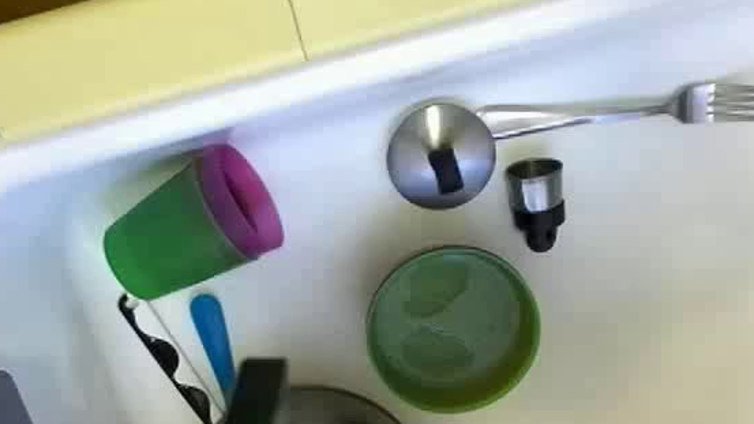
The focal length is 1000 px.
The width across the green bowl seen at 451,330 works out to 120mm.
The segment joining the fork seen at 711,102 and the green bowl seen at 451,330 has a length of 230mm.
